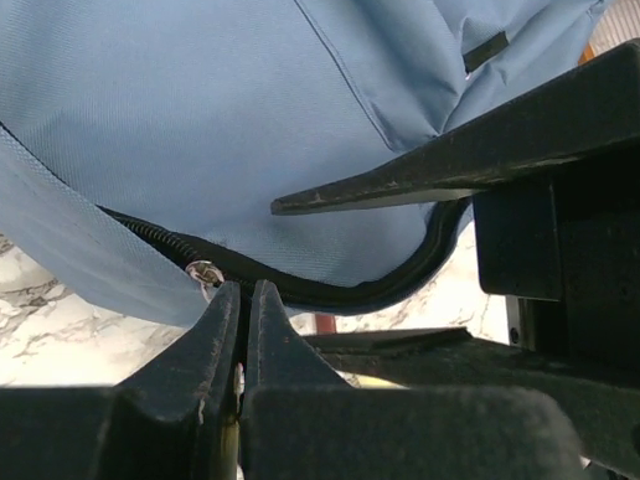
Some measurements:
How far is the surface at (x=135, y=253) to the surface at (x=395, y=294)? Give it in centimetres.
The Euclidean distance from the surface at (x=135, y=253) to the surface at (x=395, y=294) measures 10 cm.
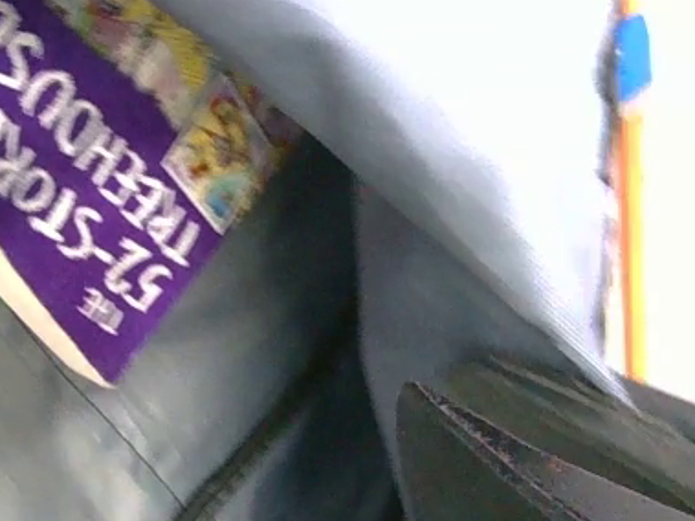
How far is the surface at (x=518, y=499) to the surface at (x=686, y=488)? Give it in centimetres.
The Euclidean distance from the surface at (x=518, y=499) to the surface at (x=686, y=488) measures 5 cm.
